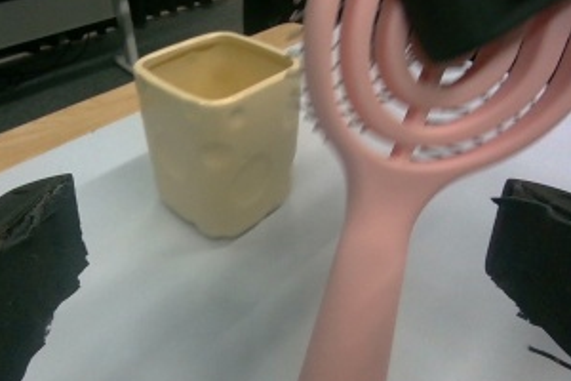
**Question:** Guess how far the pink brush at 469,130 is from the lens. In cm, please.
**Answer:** 11.2 cm

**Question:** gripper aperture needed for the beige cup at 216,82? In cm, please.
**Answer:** 9.7 cm

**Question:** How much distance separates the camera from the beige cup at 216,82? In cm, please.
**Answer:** 30.2 cm

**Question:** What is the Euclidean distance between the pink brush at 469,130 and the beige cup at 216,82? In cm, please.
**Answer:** 21.5 cm

